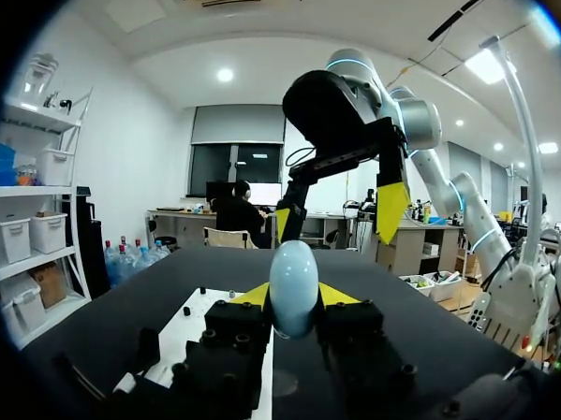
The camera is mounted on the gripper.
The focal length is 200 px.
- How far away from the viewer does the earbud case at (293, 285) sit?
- Close to 9.0 centimetres.
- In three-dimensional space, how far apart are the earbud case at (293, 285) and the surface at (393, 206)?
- They're about 8.0 centimetres apart.
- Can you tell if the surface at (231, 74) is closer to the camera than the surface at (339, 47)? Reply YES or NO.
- NO
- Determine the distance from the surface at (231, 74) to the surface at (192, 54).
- Just about 61.3 centimetres.
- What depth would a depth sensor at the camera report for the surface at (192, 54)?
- Around 154.1 centimetres.
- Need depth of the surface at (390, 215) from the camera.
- The surface at (390, 215) sits about 11.2 centimetres away.
